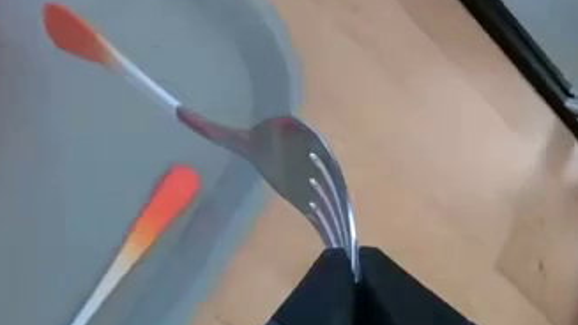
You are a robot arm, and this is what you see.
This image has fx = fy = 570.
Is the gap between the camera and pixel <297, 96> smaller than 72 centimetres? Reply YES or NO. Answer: YES
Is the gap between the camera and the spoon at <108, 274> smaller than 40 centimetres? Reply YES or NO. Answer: YES
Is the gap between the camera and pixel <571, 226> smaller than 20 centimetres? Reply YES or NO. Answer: NO
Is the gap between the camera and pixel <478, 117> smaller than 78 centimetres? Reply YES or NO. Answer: YES
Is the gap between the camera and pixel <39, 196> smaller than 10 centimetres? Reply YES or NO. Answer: NO
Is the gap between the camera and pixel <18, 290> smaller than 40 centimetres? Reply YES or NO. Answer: YES
